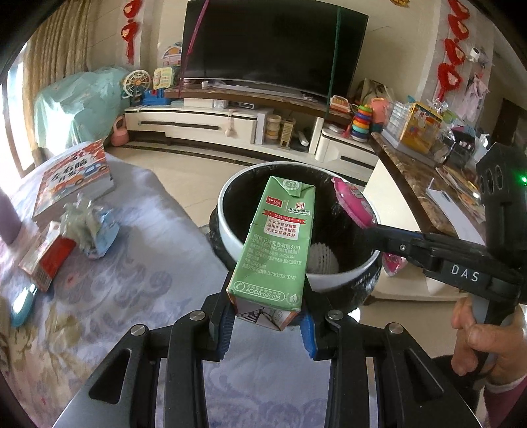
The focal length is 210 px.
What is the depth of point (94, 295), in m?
0.150
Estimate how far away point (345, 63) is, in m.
0.833
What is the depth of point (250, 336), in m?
0.155
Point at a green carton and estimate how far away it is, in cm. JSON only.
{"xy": [266, 285], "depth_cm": 8.6}
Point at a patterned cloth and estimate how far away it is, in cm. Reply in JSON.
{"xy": [158, 272], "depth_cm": 18.0}
